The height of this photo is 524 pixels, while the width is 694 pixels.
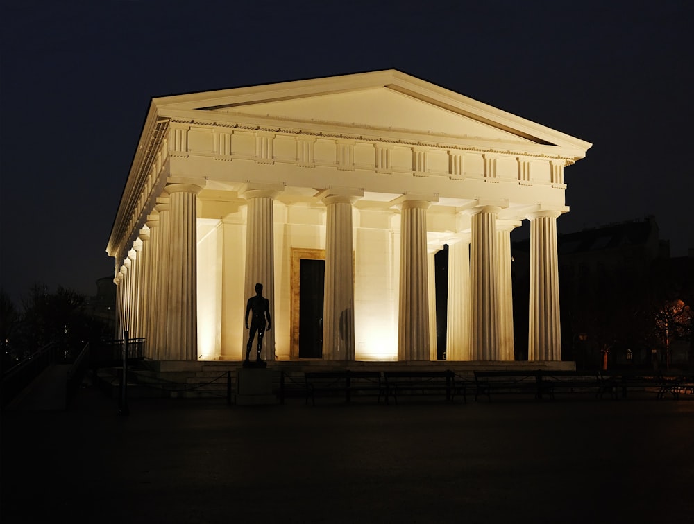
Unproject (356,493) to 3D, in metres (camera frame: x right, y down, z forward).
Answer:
(0.10, 2.40, 8.65)

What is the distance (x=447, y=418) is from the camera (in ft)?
58.5

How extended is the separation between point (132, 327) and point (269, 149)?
1801cm

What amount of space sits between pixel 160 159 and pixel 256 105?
4.44 meters

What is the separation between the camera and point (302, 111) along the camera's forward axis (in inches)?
1227

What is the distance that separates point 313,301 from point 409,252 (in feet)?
20.5

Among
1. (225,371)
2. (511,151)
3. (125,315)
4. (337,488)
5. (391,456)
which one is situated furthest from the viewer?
(125,315)

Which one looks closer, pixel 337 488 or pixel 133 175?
pixel 337 488

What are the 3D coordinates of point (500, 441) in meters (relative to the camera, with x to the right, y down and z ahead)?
(2.45, 2.86, 13.34)

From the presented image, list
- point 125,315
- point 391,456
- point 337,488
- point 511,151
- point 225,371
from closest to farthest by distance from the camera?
point 337,488 < point 391,456 < point 225,371 < point 511,151 < point 125,315

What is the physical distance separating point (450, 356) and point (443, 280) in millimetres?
35746

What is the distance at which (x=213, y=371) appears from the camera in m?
28.0

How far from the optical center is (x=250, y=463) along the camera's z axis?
10.7 metres

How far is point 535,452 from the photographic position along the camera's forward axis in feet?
39.2

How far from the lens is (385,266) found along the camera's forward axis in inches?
1475

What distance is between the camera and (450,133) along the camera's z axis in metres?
33.3

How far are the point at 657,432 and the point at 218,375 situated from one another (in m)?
16.1

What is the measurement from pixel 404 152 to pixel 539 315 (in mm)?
8924

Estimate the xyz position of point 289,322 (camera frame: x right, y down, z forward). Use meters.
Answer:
(-2.45, 2.59, 35.78)

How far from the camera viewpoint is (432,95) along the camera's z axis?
108 ft

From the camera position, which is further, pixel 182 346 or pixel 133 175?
pixel 133 175

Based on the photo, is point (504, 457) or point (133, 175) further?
point (133, 175)

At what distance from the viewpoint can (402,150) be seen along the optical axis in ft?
107
